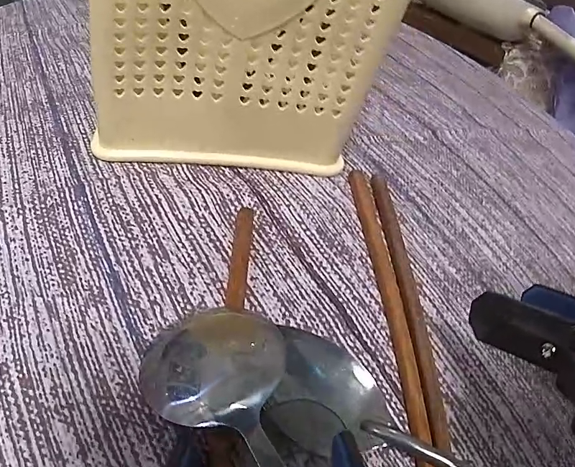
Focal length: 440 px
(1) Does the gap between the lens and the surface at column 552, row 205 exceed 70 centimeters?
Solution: no
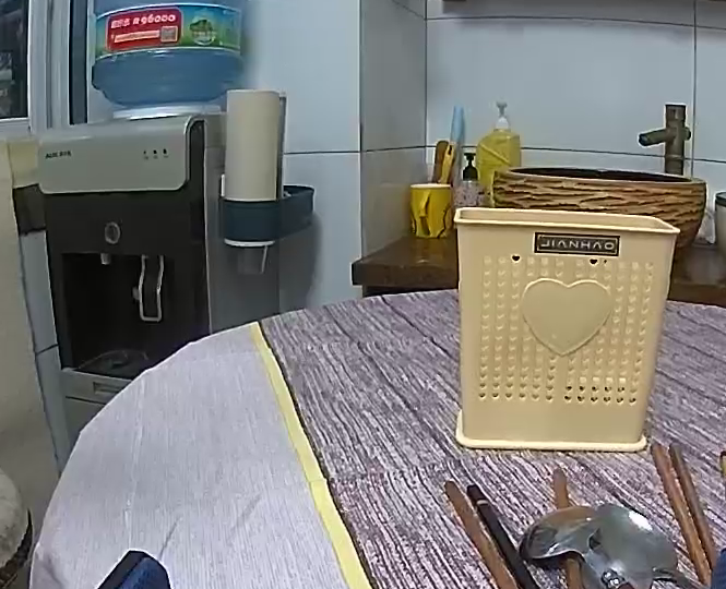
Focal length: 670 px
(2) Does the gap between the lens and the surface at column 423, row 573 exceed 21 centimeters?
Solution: yes
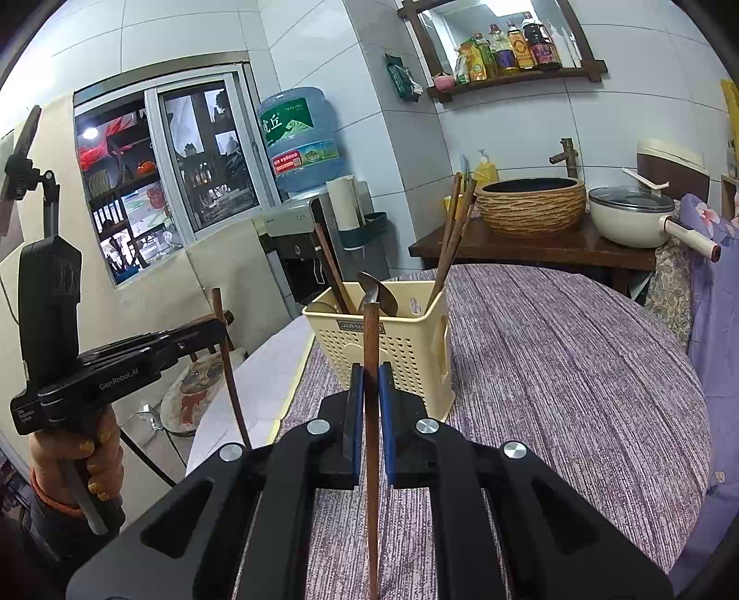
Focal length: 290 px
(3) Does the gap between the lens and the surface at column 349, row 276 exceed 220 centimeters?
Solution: no
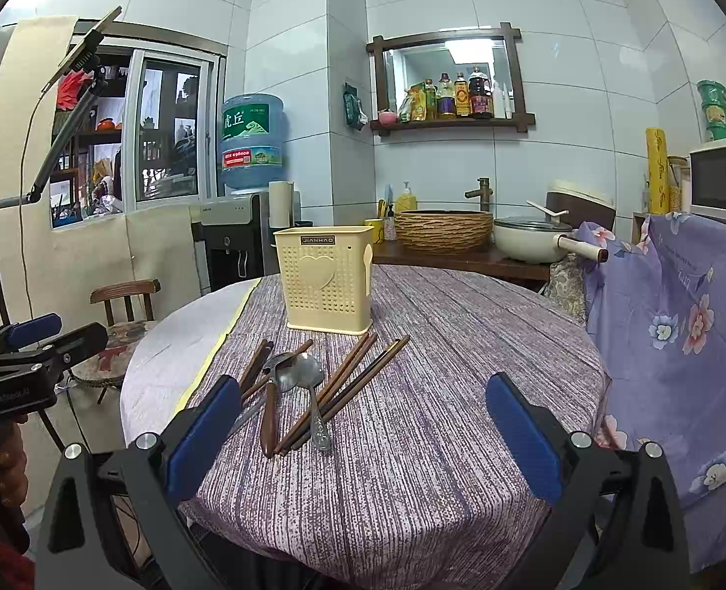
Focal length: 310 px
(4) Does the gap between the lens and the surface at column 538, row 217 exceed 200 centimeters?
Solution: no
